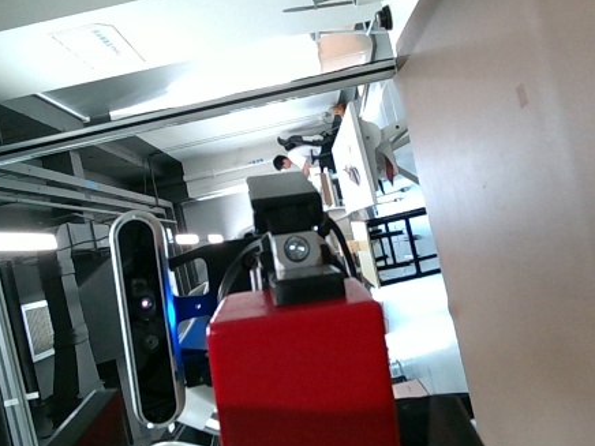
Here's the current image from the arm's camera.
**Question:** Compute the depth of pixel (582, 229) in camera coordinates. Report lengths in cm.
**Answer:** Approx. 63.4 cm

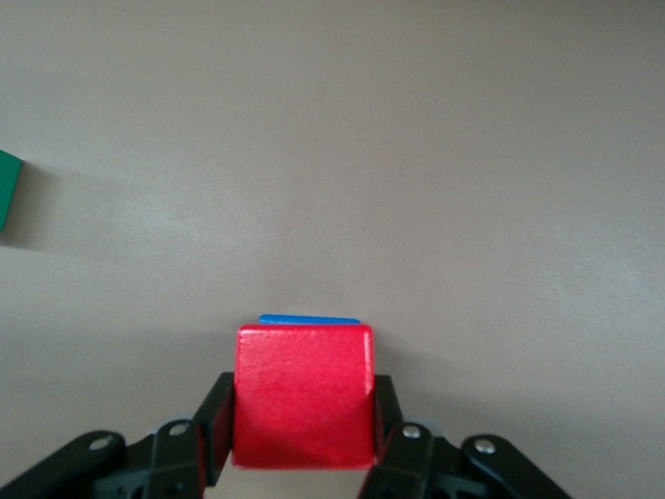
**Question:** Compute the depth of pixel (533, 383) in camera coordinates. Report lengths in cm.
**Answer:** Approx. 23.3 cm

